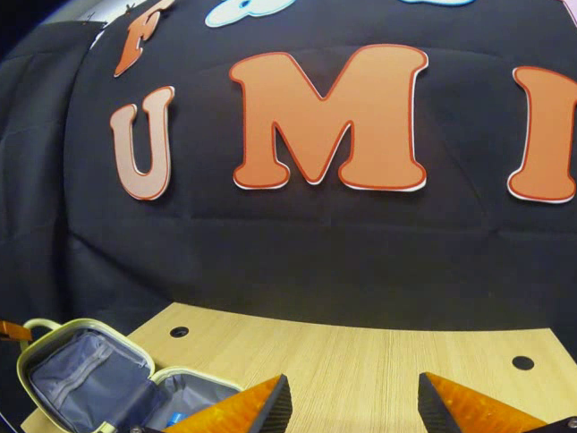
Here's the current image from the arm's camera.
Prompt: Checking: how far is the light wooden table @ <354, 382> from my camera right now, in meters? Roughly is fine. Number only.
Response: 0.44

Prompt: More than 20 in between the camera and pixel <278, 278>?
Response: Yes

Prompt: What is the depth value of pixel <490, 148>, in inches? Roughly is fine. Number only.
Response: 15

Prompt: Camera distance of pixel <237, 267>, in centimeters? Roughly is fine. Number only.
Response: 65

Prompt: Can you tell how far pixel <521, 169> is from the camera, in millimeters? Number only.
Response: 369

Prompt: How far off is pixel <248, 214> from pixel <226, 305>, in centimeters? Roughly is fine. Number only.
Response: 31

